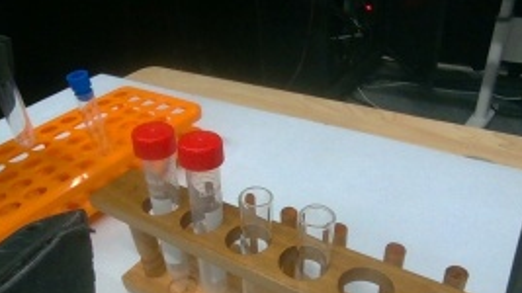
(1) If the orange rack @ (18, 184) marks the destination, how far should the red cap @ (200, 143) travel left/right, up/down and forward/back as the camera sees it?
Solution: 16.7 cm left, 1.1 cm down, 15.2 cm forward
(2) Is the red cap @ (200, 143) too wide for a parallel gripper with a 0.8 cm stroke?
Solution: Yes
